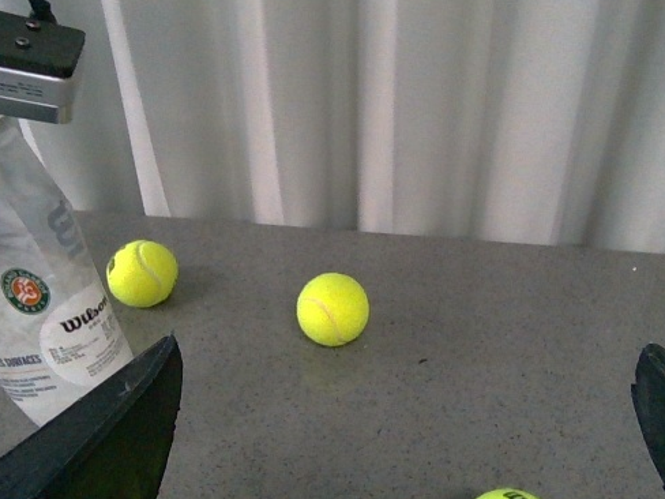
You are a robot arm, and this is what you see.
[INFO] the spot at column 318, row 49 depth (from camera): 606 millimetres
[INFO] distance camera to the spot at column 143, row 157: 699 millimetres
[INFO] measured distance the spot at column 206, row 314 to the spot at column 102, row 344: 179 millimetres
